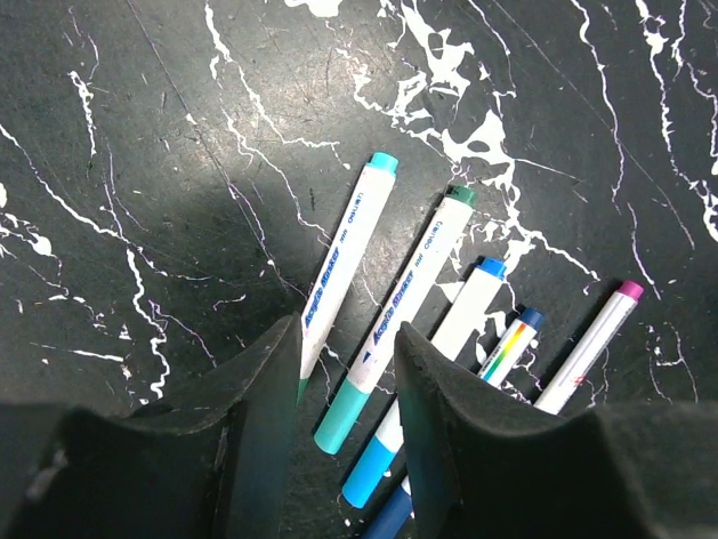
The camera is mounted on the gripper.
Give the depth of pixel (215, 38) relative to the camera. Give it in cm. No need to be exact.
roughly 16 cm
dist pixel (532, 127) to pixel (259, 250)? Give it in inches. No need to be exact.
roughly 5 in
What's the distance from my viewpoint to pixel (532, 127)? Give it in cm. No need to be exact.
roughly 19 cm
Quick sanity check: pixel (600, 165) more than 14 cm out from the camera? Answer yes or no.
yes
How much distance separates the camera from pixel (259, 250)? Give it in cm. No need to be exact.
roughly 17 cm
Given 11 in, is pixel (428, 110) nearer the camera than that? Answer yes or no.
yes
